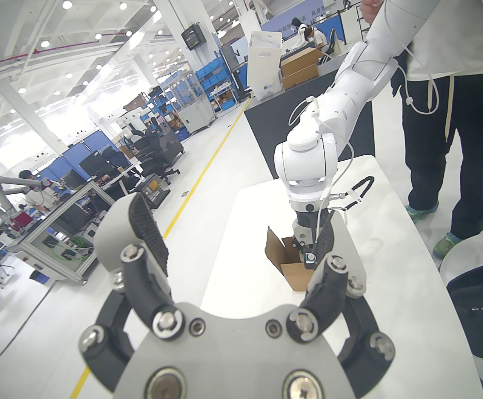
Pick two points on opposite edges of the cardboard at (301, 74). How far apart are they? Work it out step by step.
True size ~ 21.0 cm
Edge pixels: (282, 83), (317, 68)
Apparent size = sqrt((317 - 282)**2 + (83 - 68)**2) = 38 px
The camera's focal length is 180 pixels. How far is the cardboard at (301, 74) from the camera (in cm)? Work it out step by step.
Distance from the camera = focal length * true size / apparent size = 180 * 21.0 / 38 = 99.5 cm
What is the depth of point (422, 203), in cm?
98.5
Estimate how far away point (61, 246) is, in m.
2.25
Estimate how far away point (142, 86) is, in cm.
665.0
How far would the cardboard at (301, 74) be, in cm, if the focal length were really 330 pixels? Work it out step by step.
Distance from the camera = focal length * true size / apparent size = 330 * 21.0 / 38 = 182.4 cm
